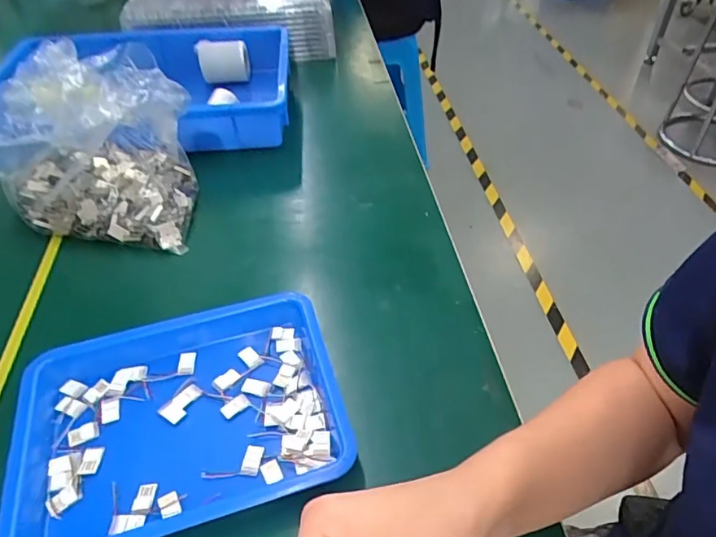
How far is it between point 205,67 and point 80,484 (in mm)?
606

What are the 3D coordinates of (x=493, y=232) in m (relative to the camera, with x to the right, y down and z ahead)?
(0.449, -0.116, 1.696)

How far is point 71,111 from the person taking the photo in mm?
540

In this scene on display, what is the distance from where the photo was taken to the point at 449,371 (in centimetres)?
41.3

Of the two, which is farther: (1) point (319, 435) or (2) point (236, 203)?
(2) point (236, 203)

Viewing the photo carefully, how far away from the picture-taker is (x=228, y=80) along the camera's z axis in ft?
2.623

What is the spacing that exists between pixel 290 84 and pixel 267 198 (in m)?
0.263

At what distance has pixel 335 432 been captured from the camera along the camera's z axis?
1.207ft

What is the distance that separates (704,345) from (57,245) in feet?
1.888

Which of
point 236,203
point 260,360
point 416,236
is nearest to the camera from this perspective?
point 260,360

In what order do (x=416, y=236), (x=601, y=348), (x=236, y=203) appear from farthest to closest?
(x=601, y=348) > (x=236, y=203) > (x=416, y=236)

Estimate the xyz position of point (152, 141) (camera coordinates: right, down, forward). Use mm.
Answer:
(-203, -126, 553)

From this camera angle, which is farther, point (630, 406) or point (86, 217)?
point (86, 217)

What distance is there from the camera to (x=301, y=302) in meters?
0.446

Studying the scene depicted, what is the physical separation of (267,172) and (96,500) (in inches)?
16.21

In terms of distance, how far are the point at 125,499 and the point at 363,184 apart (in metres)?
0.381

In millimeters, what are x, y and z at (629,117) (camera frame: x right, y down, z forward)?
(1226, -677, 2298)

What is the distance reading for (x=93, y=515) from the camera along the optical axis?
34.2cm

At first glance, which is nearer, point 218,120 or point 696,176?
point 218,120

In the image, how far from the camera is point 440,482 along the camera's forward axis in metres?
0.243

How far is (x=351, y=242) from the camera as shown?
0.532 metres

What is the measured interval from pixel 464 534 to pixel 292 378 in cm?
21.2

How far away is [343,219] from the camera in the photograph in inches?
22.04
